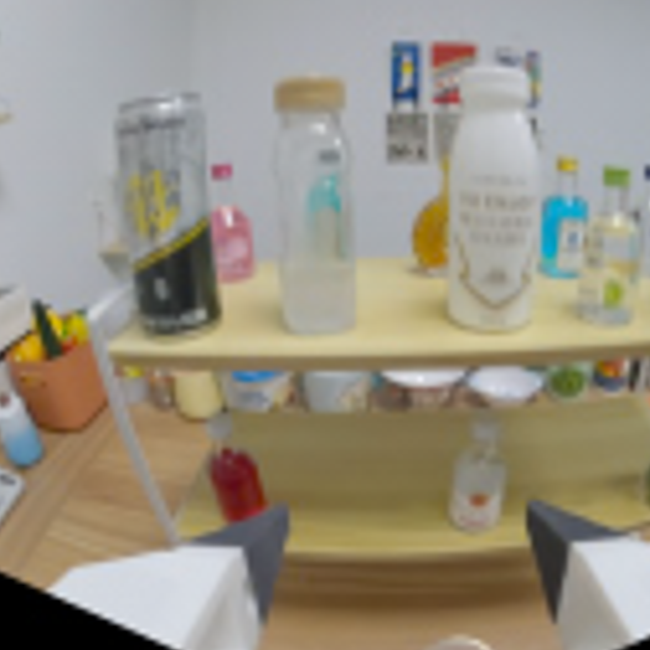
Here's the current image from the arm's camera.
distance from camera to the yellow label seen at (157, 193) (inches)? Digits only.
9.2

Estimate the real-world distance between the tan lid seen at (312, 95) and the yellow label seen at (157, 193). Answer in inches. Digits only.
3.9

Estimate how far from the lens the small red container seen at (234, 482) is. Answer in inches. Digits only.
12.5

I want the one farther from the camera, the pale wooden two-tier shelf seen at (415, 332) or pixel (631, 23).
pixel (631, 23)

